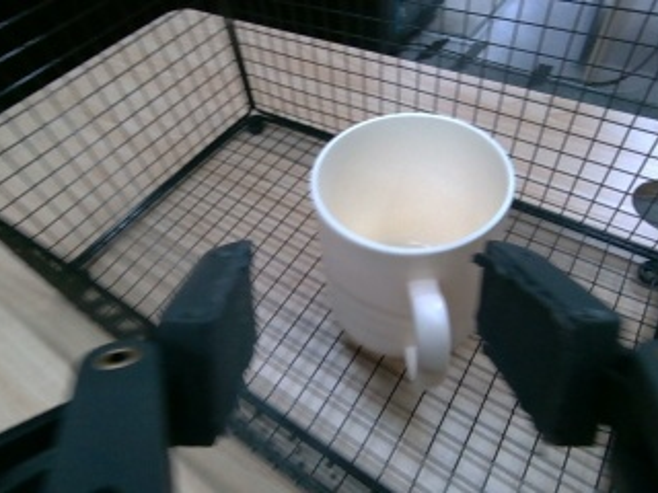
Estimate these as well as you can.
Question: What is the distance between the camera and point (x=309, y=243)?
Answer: Approx. 11.2 inches

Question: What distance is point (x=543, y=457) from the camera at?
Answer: Approx. 7.7 inches

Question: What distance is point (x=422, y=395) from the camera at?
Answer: Approx. 8.6 inches

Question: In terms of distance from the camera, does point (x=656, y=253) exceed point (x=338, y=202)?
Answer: Yes

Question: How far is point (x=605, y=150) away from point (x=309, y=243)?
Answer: Approx. 8.4 inches

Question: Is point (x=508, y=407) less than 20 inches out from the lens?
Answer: Yes

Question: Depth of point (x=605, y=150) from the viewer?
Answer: Approx. 12.1 inches

